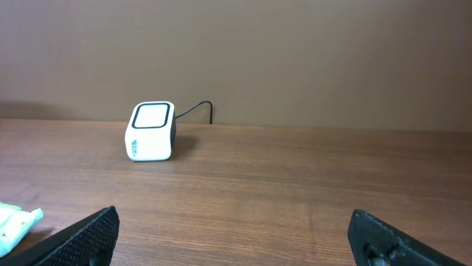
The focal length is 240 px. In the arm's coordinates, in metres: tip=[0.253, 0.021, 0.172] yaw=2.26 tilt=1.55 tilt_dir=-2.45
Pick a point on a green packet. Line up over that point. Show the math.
Green packet: at (13, 209)
Spot straight below the gripper: below the picture
Error right in the picture: about -0.296 m
Error up in the picture: about 0.169 m
Picture right, in the arm's axes = (cos(yaw), sin(yaw)) = (cos(2.26), sin(2.26)) = (-0.636, 0.772)
Picture up, in the arm's axes = (-sin(yaw), cos(yaw)) = (-0.772, -0.636)
Move = error right * picture right + error up * picture up = -0.296 * (-0.636, 0.772) + 0.169 * (-0.772, -0.636) = (0.058, -0.336) m
Target = tip + move = (0.253, 0.021) + (0.058, -0.336) = (0.311, -0.315) m
Length of the move = sqrt(0.058^2 + (-0.336)^2) = 0.341 m
Lined up before moving (within 0.02 m)? 0.341 >= 0.02, so no
